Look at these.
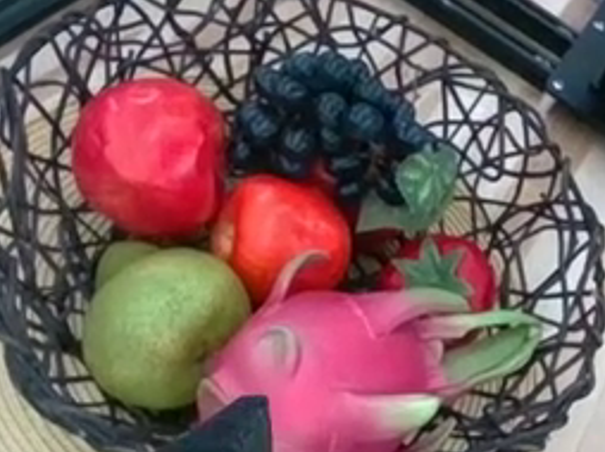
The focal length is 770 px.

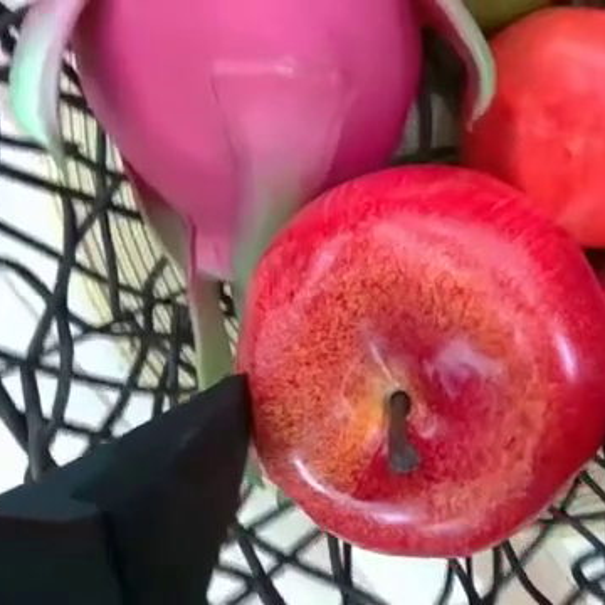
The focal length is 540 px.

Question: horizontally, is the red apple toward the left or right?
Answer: right

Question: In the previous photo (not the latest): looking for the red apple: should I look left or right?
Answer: left

